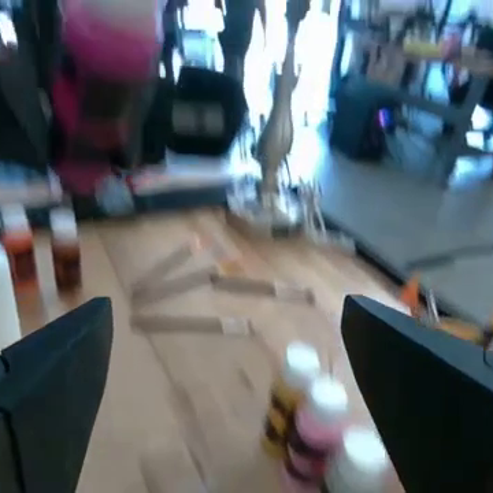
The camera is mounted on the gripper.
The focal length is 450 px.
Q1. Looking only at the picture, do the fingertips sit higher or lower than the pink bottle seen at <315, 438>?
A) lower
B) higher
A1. B)

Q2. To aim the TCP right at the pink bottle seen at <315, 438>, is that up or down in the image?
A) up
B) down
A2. B)

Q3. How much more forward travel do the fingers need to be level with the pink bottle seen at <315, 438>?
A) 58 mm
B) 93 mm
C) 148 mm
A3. C)

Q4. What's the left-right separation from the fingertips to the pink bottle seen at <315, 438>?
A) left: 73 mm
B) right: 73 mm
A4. B)

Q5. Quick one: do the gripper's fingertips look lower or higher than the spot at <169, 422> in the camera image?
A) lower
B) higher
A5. B)

